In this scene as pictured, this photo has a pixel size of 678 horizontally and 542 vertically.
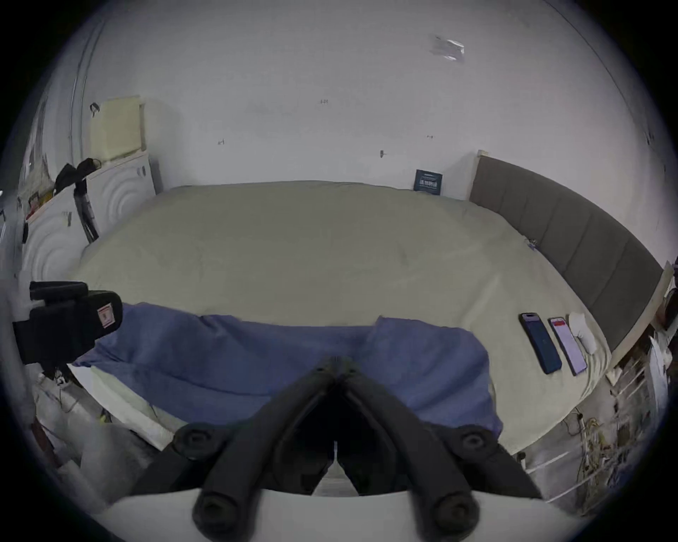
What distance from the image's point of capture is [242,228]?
1.681ft

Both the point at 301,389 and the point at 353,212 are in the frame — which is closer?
the point at 301,389

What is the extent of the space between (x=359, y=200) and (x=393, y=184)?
48.1 cm

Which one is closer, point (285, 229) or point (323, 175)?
point (285, 229)

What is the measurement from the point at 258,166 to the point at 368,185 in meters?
0.664

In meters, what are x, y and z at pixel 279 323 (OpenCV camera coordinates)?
(-0.089, 0.077, 0.284)

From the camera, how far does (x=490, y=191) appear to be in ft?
2.604

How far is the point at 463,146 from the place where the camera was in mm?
899

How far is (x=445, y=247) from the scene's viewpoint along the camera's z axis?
490 millimetres

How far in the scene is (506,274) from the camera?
0.406m

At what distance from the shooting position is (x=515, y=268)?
1.395 ft

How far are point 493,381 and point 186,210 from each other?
1041 millimetres

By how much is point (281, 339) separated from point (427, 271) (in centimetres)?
32.5

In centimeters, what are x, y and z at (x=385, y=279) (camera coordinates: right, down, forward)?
(8.9, 1.6, 37.5)

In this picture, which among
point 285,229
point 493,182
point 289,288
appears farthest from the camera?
point 493,182

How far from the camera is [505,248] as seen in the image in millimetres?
498

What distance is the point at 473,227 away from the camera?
2.019ft

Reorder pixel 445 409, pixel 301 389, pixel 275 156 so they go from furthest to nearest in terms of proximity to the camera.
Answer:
pixel 275 156, pixel 445 409, pixel 301 389

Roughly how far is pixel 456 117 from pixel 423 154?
1.090 ft

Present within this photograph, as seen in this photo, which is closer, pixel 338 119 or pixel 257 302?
pixel 257 302

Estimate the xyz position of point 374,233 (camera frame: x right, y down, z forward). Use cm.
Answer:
(9.4, -10.2, 52.3)

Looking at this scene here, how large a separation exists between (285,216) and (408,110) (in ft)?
3.041

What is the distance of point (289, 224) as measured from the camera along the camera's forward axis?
0.541 meters
